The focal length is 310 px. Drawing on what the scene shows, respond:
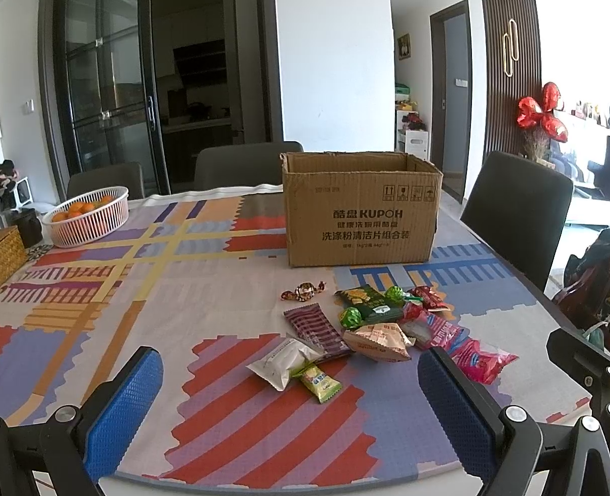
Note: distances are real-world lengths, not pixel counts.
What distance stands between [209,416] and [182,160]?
3.605m

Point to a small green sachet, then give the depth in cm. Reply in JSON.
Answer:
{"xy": [320, 384], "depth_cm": 27.1}

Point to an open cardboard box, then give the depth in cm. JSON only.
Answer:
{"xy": [359, 215], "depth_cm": 43.6}

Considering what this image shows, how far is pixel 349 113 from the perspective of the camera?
1504mm

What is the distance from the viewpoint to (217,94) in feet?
10.611

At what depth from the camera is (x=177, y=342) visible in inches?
13.25

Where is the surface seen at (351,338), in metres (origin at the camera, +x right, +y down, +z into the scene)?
(0.044, 0.084, 0.277)

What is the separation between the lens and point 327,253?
0.465 metres

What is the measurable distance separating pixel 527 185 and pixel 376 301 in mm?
730

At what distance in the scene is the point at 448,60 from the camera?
2.923 m

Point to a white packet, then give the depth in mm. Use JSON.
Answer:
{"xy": [281, 362], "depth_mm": 284}

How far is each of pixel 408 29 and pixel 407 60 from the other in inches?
18.59

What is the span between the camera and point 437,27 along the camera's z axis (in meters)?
2.714

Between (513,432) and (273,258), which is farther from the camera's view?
(273,258)

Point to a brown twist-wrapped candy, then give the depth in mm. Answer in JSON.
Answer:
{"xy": [304, 292], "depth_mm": 399}

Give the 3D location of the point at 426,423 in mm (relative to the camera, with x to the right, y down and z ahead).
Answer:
(112, 156, 231)

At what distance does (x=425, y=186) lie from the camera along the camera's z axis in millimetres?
414

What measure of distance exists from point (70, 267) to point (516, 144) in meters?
3.140

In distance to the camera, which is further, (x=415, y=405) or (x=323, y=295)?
(x=323, y=295)

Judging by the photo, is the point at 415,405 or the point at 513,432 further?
the point at 415,405

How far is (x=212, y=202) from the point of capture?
0.785 meters
